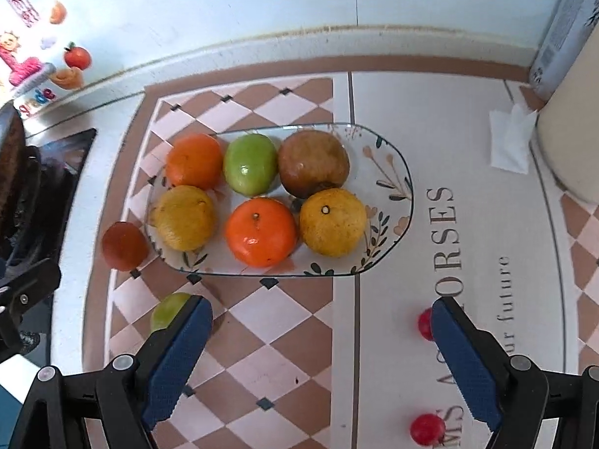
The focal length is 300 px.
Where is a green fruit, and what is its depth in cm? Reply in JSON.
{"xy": [165, 311], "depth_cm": 23.5}
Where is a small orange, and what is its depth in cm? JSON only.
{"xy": [261, 231], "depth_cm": 24.4}
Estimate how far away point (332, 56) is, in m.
0.383
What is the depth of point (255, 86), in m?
0.382
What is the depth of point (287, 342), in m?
0.262
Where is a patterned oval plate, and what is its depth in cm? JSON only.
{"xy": [381, 180], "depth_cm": 29.6}
